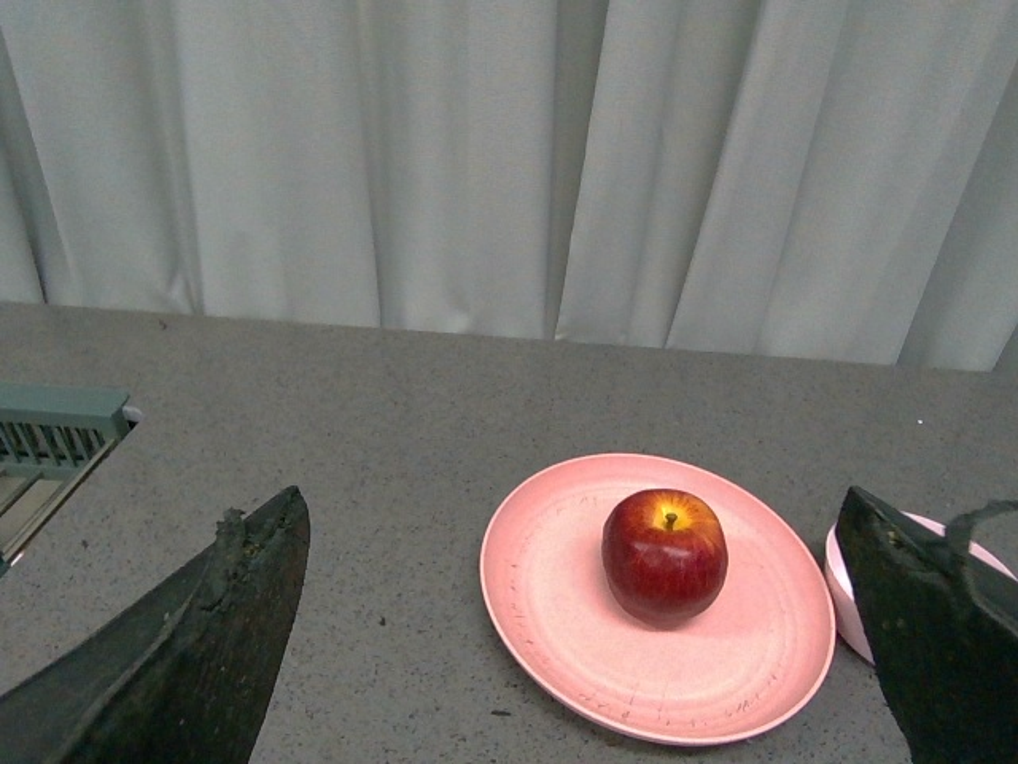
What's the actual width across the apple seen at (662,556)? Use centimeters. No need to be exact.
7
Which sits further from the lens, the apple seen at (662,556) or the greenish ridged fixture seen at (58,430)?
greenish ridged fixture
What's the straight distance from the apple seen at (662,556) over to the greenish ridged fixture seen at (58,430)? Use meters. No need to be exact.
0.55
